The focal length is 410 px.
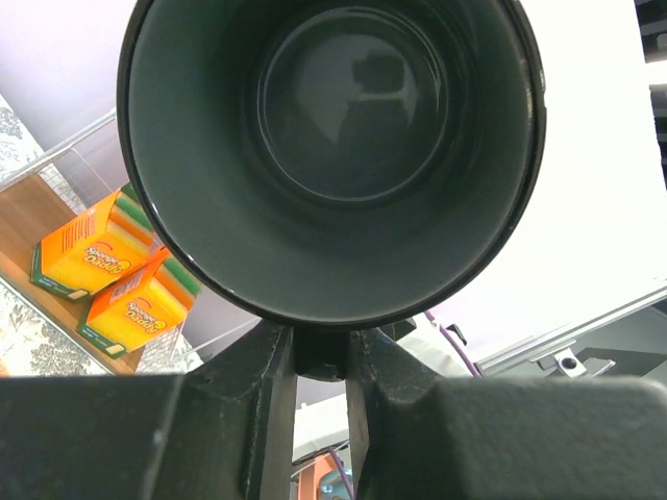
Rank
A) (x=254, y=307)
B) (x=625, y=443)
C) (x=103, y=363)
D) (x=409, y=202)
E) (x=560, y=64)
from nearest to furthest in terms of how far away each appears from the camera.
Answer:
(x=625, y=443) → (x=254, y=307) → (x=409, y=202) → (x=103, y=363) → (x=560, y=64)

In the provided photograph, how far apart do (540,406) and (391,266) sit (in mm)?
84

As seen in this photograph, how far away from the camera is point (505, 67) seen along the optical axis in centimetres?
8.9

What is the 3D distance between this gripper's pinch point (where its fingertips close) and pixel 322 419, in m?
0.446

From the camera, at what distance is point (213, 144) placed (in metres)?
0.120

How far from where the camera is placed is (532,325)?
2.807 feet

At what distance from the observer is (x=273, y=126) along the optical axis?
0.447ft

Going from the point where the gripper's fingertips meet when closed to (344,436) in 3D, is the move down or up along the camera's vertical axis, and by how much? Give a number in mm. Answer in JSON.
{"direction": "down", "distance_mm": 230}

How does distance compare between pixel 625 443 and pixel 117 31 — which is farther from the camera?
pixel 117 31

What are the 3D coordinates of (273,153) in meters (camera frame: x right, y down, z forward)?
(-0.018, -0.034, 0.138)

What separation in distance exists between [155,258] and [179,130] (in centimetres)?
48.9

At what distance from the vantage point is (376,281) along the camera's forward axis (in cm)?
11.3

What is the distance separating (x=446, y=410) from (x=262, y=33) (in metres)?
0.120

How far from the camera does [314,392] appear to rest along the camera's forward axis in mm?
865

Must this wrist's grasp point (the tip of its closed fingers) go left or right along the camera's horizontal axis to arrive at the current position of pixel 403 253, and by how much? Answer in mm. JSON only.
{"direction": "right", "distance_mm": 24}

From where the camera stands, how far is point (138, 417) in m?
0.032

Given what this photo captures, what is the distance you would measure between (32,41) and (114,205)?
362 millimetres

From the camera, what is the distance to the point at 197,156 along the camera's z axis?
0.114 metres

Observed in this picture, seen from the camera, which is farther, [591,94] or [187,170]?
[591,94]

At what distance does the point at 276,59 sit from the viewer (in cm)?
12.9

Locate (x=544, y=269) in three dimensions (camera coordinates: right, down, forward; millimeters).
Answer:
(442, 31, 818)

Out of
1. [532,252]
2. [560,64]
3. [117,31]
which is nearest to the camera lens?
[117,31]

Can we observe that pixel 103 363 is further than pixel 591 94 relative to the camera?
No

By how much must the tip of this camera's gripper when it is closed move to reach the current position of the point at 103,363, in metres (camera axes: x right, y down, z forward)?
(-0.303, 0.132, 0.407)

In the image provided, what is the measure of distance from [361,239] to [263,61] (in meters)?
0.063

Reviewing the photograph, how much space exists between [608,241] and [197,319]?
0.841 meters

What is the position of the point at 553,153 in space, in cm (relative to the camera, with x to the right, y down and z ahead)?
(42.1, -18.4, 74.6)
